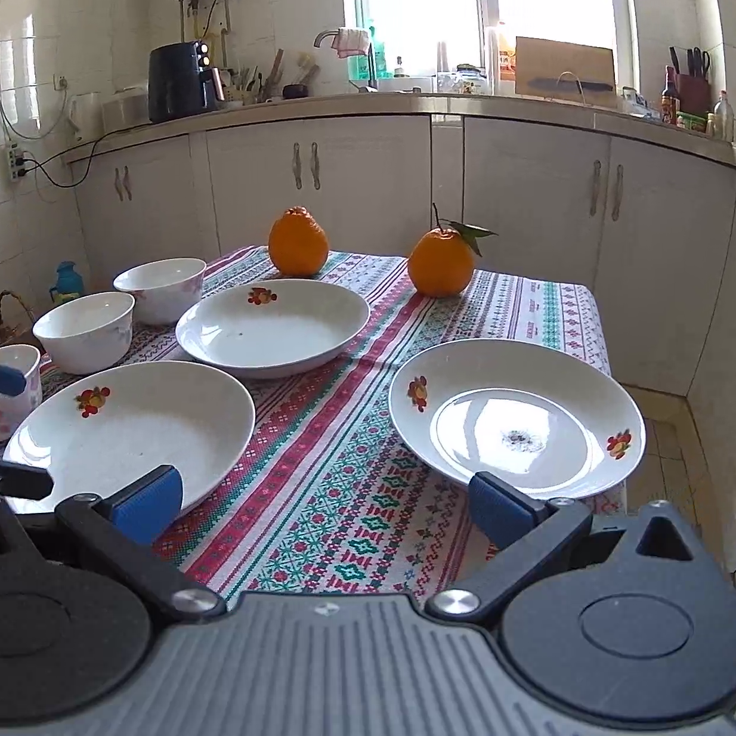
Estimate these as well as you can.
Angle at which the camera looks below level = 31 degrees
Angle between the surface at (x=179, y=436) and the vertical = 87 degrees
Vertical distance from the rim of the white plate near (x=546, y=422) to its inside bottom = 27 millimetres
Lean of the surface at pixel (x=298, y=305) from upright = 51 degrees
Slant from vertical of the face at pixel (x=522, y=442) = 88 degrees
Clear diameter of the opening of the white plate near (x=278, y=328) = 170 millimetres
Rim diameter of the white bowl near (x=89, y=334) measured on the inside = 104 millimetres
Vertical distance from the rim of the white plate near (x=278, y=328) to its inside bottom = 29 millimetres
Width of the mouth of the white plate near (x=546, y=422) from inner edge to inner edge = 165 millimetres
